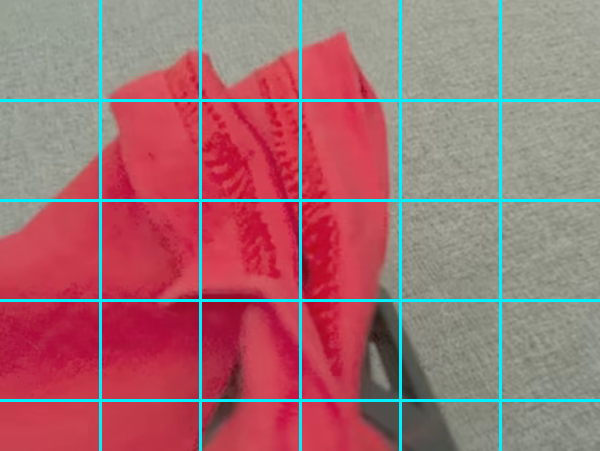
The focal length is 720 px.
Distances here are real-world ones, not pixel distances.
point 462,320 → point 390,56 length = 12.7 centimetres
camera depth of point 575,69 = 26.6 centimetres
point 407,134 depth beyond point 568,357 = 6.5 centimetres
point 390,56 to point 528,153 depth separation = 4.5 centimetres
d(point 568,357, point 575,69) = 13.2 centimetres
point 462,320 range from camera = 18.5 centimetres
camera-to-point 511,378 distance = 17.3 centimetres
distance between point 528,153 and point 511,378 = 8.7 centimetres
